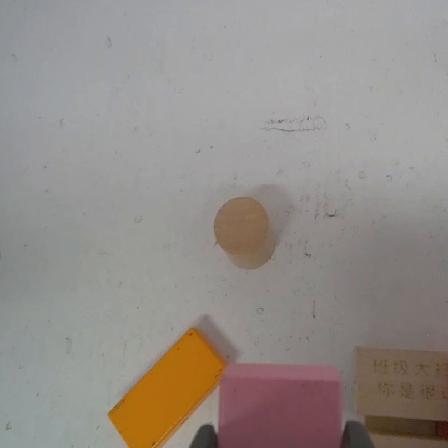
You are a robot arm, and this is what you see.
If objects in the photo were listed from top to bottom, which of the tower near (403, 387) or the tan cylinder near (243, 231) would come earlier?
the tan cylinder
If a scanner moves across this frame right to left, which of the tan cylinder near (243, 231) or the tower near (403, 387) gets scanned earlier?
the tower
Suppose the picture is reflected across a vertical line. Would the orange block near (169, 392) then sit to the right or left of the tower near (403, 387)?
right
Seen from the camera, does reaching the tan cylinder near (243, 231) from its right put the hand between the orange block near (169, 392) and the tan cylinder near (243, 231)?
no
